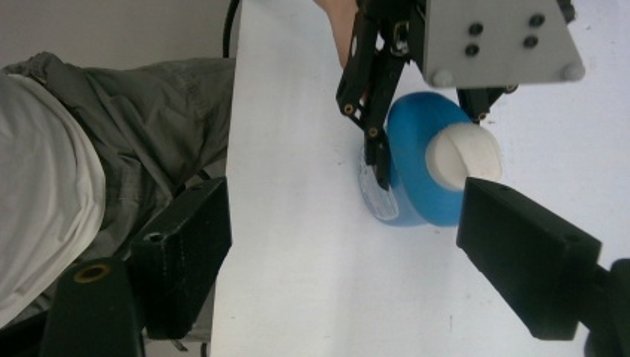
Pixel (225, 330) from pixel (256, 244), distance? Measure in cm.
8.8 centimetres
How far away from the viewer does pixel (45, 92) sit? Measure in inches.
15.1 inches
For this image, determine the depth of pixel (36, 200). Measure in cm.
35.3 centimetres
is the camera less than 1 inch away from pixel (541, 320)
no
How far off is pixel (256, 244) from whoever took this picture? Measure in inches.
13.0 inches
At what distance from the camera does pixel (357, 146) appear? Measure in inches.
13.7 inches
